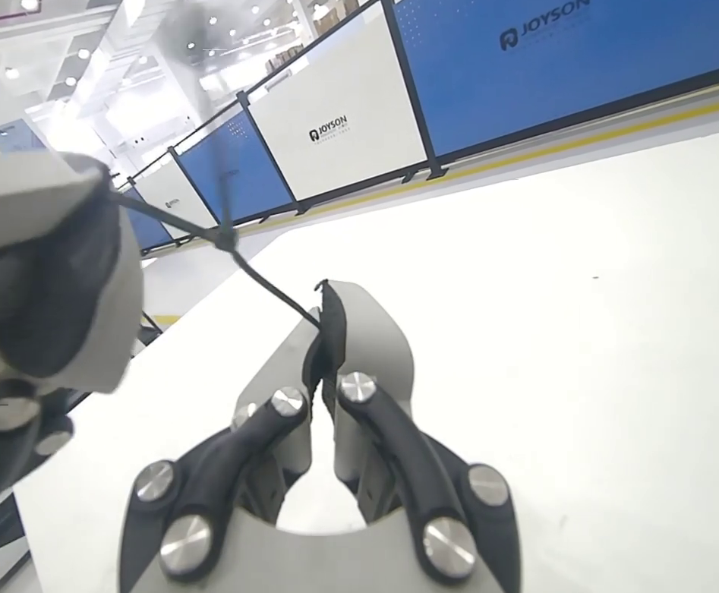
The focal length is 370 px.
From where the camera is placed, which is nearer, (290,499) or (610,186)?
(290,499)

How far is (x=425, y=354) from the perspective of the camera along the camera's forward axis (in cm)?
26.9

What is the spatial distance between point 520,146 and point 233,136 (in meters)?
2.345

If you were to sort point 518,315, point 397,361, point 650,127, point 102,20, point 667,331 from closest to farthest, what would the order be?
1. point 397,361
2. point 667,331
3. point 518,315
4. point 650,127
5. point 102,20

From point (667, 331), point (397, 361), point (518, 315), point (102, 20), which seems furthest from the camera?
point (102, 20)

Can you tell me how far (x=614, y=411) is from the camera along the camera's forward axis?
18.3 cm

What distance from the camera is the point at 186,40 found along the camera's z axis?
5.542m

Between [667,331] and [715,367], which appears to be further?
[667,331]

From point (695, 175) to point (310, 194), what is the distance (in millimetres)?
3018

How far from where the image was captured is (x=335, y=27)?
222.6 centimetres

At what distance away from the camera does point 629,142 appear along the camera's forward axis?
175.7cm

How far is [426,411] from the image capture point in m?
0.226

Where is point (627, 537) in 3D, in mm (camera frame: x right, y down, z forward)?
(106, 96, 141)

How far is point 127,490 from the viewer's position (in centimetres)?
26.7

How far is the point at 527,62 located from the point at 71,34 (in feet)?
22.882

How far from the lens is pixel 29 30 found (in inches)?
191.19

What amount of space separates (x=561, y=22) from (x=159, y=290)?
353.2 cm

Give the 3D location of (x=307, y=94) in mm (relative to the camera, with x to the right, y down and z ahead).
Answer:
(-380, -1475, 2558)

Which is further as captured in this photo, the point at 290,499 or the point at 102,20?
the point at 102,20

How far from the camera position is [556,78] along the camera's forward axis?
1.974m

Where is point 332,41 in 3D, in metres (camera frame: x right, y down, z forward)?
(-0.181, -1.640, 2.279)

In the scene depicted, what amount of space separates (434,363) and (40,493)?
0.413 m

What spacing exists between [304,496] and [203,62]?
734.6 centimetres
